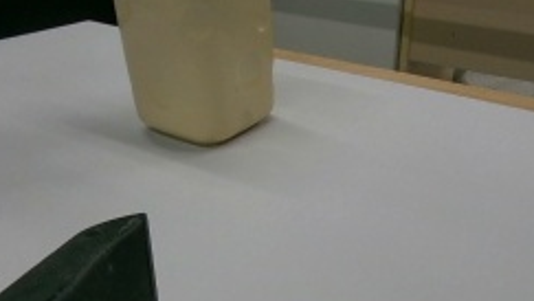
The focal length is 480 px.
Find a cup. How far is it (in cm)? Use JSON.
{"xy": [194, 7], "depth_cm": 27.6}
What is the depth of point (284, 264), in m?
0.229
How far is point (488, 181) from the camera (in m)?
0.299
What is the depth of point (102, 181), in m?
0.291
